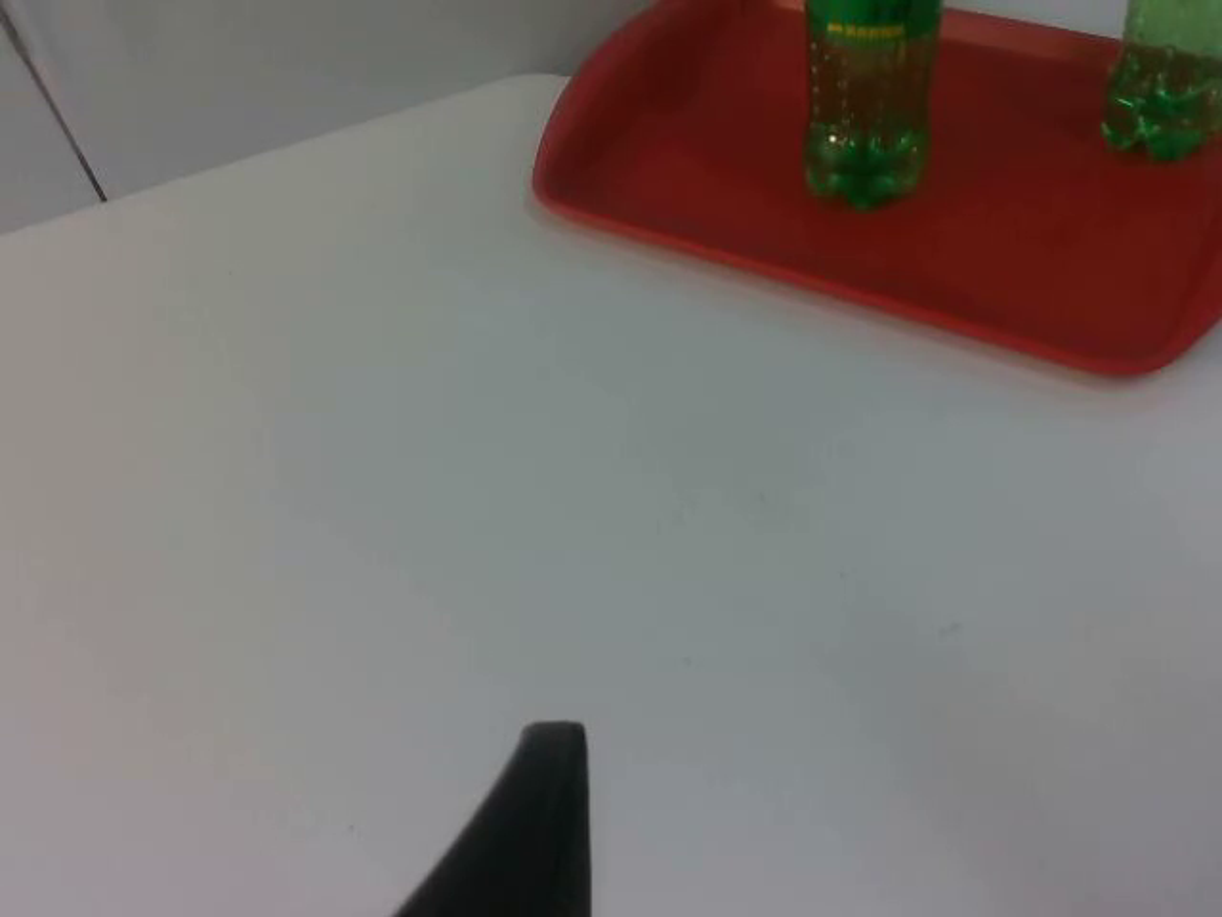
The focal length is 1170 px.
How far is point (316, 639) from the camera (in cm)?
48.5
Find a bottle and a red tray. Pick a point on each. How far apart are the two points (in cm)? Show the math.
Bottle: pixel (871, 46), depth ≈ 55.1 cm
Red tray: pixel (1041, 243), depth ≈ 58.8 cm
Offset across the image ≈ 12.5 cm
Depth offset = 58.8 − 55.1 = 3.7 cm
Distance = √(offset across the image² + depth offset²) = √(12.5² + 3.7²) = 13.0 cm
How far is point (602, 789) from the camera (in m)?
0.43
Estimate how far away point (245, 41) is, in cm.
67.0
